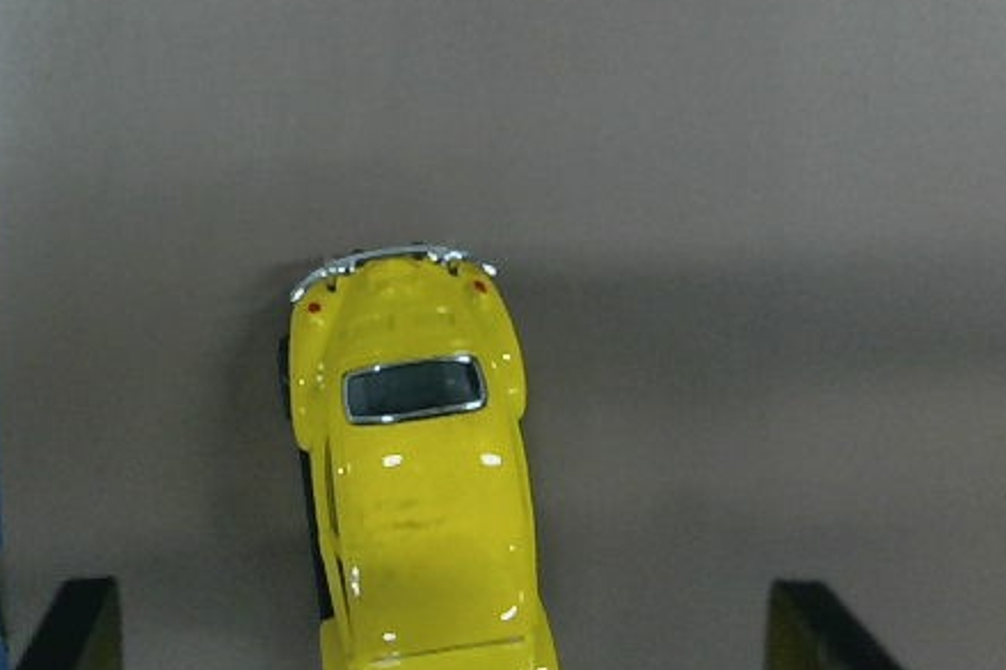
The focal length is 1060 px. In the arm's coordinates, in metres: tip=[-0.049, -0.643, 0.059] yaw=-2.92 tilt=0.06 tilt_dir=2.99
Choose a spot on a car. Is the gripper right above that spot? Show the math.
Car: at (403, 383)
Spot straight below the gripper: (409, 519)
Gap right in the picture ≈ -0.001 m
Gap up in the picture ≈ 0.024 m
Picture right, in the arm's axes = (cos(yaw), sin(yaw)) = (cos(-2.92), sin(-2.92)) = (-0.976, -0.220)
Picture up, in the arm's axes = (-sin(yaw), cos(yaw)) = (0.220, -0.976)
Move = gap right * picture right + gap up * picture up = -0.001 * (-0.976, -0.220) + 0.024 * (0.220, -0.976) = (0.006, -0.023) m
Target = tip + move = (-0.049, -0.643) + (0.006, -0.023) = (-0.043, -0.666) m
Distance to move = sqrt(0.006^2 + (-0.023)^2) = 0.024 m
Lined up (within 0.02 m)? 0.024 >= 0.02, so no
